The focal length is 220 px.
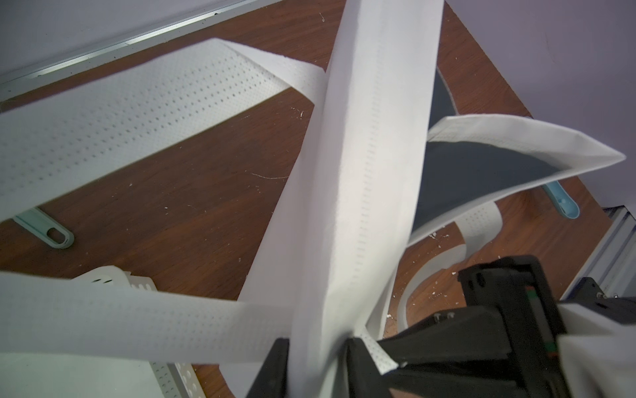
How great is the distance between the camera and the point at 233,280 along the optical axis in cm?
29.9

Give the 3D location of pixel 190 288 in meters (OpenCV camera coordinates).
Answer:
(-0.164, 0.089, 0.287)

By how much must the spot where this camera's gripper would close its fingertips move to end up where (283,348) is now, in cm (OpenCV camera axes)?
(-1.2, -0.8, -1.9)

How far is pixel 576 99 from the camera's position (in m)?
0.44

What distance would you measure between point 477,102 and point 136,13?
626 millimetres

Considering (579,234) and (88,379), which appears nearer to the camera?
(88,379)

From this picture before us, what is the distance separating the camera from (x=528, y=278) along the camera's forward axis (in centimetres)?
12.1

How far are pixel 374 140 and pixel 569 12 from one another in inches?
24.59

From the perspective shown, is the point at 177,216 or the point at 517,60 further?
the point at 517,60

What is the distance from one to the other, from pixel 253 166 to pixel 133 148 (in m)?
0.26

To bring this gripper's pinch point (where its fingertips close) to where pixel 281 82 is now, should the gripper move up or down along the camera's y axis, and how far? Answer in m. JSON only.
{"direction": "up", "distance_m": 0.107}

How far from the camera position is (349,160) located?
0.07 m

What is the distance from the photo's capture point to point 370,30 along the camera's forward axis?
0.07 meters

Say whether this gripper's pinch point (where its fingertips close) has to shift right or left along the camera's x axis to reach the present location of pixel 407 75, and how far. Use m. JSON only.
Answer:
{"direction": "right", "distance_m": 0.031}

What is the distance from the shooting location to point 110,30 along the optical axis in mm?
331

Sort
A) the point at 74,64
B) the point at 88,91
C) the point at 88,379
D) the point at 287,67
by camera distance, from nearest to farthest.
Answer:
the point at 88,91 → the point at 287,67 → the point at 88,379 → the point at 74,64

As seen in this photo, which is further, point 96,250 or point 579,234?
point 579,234

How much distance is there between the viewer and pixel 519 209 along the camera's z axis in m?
0.43

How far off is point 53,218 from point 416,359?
415mm

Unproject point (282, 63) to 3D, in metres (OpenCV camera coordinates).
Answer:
(-0.016, -0.062, 0.099)

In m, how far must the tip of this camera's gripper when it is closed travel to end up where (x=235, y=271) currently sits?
0.23

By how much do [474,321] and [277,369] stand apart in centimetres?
10.8

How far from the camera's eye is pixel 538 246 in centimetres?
42.1

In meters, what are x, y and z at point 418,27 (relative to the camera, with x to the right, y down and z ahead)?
(0.035, -0.061, 0.078)

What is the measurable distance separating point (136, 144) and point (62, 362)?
0.33 m

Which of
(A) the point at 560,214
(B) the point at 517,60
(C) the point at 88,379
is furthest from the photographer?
(B) the point at 517,60

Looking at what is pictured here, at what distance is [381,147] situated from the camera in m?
0.07
